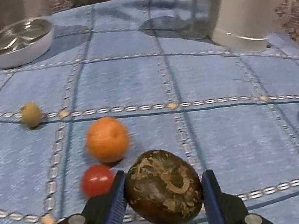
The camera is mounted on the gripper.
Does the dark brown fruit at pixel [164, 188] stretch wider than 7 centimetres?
no
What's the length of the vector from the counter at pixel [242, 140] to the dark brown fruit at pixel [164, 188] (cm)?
approximately 15.1 centimetres
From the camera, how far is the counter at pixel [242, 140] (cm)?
approximately 23.3 centimetres
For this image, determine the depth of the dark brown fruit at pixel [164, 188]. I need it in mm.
approximately 107 millimetres
